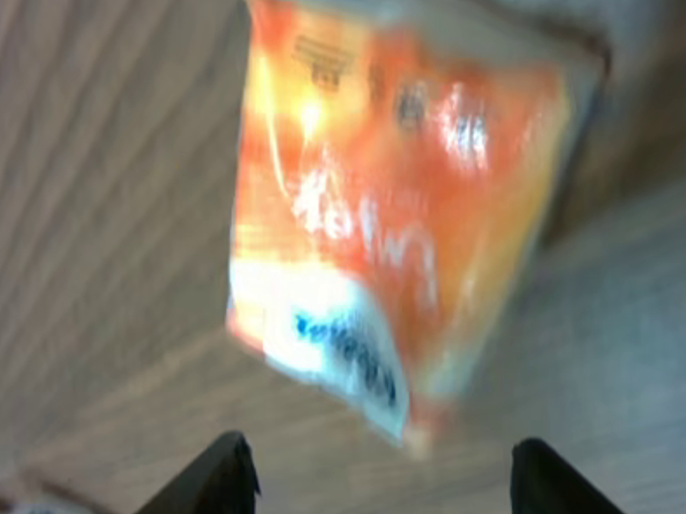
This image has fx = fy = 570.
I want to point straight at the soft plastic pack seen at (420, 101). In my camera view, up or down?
Up.
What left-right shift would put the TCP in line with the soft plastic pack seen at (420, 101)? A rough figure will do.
3 mm to the right.
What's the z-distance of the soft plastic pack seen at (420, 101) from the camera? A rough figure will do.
Around 73 mm.
